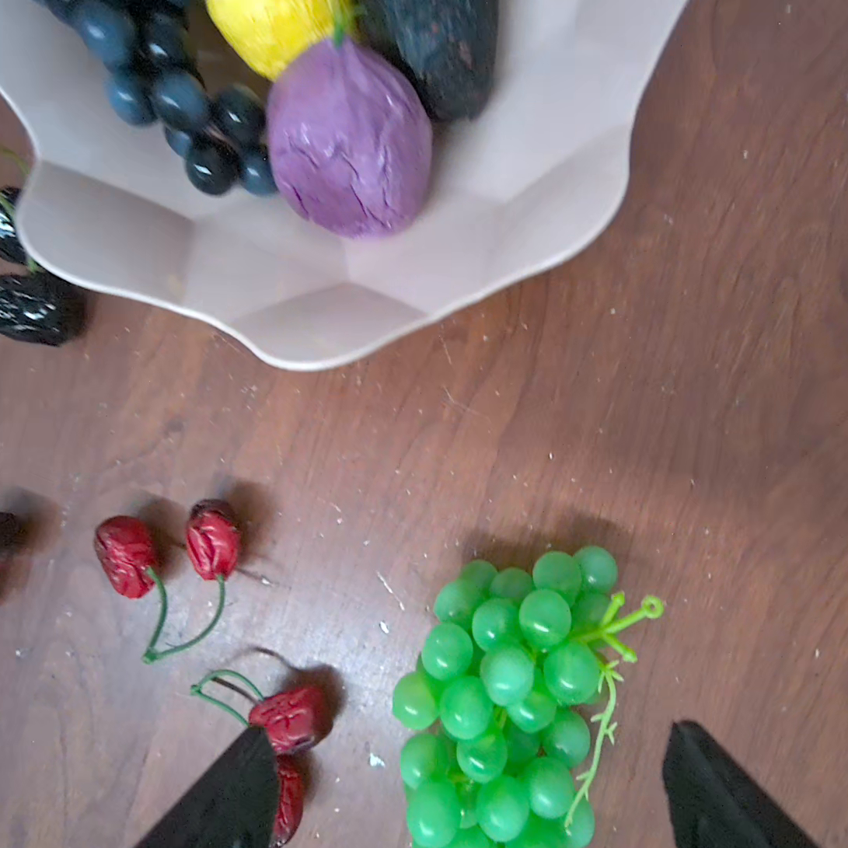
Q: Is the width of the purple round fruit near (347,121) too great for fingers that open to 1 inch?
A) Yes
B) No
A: A
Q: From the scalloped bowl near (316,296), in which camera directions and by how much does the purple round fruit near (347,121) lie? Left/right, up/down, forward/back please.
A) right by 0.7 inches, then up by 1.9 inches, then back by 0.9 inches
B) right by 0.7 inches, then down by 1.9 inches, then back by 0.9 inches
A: A
